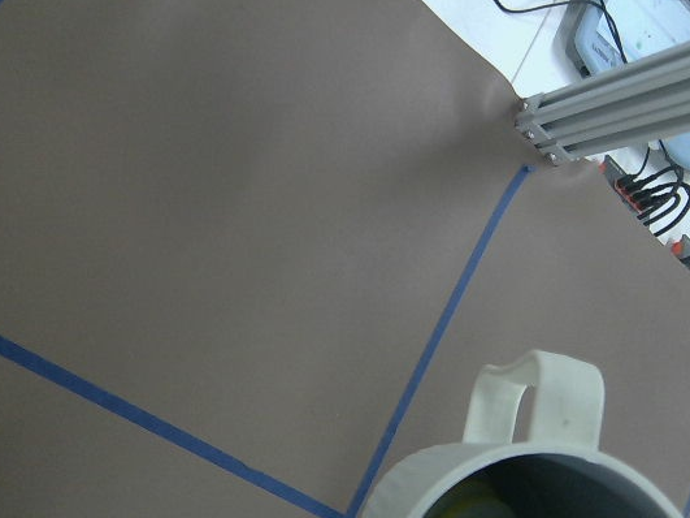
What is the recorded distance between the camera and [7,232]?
1.197 ft

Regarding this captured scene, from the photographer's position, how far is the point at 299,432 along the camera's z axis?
1.466 feet

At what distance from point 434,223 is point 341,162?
0.099m

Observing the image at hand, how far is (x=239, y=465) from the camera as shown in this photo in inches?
16.69

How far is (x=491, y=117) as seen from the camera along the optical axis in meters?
0.547

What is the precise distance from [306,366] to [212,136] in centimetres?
18.1

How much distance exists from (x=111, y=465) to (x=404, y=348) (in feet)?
0.776

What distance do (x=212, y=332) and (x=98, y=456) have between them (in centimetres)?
10.7

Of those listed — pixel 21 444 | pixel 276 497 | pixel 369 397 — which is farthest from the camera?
pixel 369 397

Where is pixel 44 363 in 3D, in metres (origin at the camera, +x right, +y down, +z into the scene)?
(-0.186, 0.065, 0.370)

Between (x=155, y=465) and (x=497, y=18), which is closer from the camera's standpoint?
(x=155, y=465)

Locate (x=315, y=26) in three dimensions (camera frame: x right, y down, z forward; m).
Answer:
(-0.023, -0.177, 0.470)

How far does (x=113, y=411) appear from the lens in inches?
15.25

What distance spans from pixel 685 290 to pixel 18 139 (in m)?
0.656

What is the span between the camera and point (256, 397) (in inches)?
17.03

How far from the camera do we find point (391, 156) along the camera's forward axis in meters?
0.497

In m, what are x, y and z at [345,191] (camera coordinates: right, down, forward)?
(0.000, -0.052, 0.475)

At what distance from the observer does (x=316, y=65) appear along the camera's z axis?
0.469 metres

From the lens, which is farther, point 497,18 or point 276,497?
point 497,18

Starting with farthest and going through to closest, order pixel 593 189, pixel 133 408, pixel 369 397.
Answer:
pixel 593 189, pixel 369 397, pixel 133 408

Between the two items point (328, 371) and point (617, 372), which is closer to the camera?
point (328, 371)

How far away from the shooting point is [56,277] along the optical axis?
0.376 meters

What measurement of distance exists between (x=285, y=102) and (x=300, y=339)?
17.7 cm
